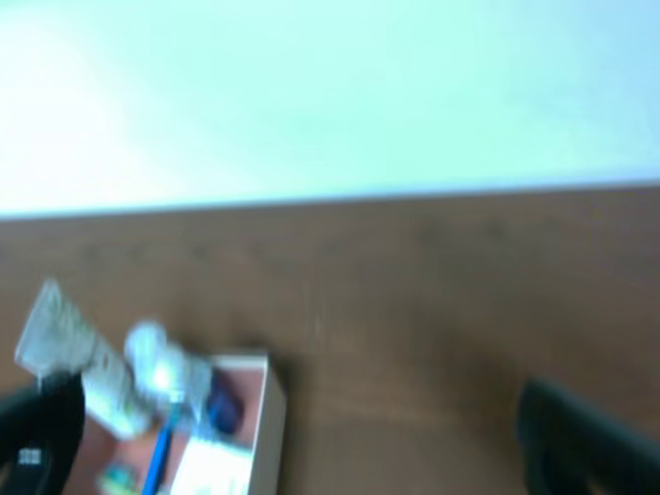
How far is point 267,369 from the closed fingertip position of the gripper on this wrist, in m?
0.331

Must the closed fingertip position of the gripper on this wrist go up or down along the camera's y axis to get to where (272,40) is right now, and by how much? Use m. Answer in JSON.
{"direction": "up", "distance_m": 0.282}

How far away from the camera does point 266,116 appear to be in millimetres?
602

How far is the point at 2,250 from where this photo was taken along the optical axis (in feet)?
2.383

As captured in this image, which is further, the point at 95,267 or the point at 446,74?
the point at 95,267

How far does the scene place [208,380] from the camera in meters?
0.401

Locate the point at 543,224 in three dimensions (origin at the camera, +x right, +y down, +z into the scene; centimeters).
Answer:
(27.7, -3.0, 60.3)

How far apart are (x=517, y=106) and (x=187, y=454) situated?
1.784ft

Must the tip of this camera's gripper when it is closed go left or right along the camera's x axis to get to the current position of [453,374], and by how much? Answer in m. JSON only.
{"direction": "right", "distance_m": 0.136}

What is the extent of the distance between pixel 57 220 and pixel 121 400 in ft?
1.621

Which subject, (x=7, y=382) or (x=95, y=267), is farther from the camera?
(x=95, y=267)

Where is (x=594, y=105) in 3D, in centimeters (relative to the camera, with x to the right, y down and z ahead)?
(31.4, -17.0, 55.4)

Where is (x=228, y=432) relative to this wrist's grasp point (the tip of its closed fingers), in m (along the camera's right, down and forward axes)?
(-0.097, 0.157, 0.359)

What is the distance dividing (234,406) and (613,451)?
427 millimetres

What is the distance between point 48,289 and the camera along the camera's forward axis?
0.351 m

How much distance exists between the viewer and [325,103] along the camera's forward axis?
583 mm

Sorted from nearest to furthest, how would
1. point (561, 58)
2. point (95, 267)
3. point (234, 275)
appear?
point (561, 58), point (234, 275), point (95, 267)

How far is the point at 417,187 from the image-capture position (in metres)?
0.672

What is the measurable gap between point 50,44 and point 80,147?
0.544 ft

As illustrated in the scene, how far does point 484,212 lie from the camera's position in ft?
2.071

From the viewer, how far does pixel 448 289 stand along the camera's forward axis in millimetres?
555

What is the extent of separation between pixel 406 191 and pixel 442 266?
0.489 ft

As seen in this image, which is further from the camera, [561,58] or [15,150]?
[15,150]

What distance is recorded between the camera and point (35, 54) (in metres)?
0.560

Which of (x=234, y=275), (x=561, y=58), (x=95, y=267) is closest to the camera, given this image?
(x=561, y=58)

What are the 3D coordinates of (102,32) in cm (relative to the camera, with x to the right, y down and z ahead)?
(-28.5, -27.0, 53.3)

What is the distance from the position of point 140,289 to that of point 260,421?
13.20 inches
